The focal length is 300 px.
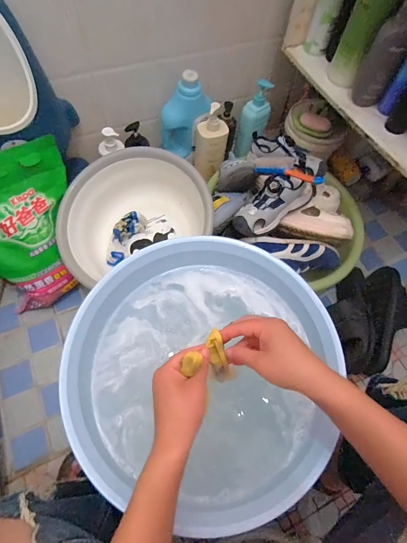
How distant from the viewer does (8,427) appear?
641 mm

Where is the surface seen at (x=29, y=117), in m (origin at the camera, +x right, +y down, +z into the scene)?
(-0.345, -0.306, 0.597)

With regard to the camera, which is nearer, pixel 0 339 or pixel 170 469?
pixel 170 469

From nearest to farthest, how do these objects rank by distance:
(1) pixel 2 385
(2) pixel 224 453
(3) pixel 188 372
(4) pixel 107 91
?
(3) pixel 188 372, (2) pixel 224 453, (1) pixel 2 385, (4) pixel 107 91

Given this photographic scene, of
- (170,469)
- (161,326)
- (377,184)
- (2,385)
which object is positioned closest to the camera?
(170,469)

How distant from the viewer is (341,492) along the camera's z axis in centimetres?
61.3

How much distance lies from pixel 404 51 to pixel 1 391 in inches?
42.61

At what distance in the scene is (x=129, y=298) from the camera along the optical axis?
0.509 m

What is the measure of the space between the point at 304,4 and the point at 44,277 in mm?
861

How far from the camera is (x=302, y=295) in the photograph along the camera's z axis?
481mm

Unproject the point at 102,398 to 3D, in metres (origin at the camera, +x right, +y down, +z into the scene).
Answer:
(-0.145, 0.184, 0.433)

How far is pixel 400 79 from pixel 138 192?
2.018 ft

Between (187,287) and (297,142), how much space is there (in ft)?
2.040

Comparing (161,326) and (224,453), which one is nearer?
(224,453)

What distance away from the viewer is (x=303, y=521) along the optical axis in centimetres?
60.1

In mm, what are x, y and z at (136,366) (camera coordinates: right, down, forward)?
(-102, 144, 456)

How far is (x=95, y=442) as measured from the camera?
0.387 meters

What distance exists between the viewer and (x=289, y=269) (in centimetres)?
48.7

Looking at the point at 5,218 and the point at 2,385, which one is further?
the point at 2,385

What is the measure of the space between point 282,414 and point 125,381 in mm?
236

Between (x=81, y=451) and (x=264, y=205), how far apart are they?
1.711ft

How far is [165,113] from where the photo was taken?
2.522 feet

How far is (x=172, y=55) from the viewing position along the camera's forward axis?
791 mm
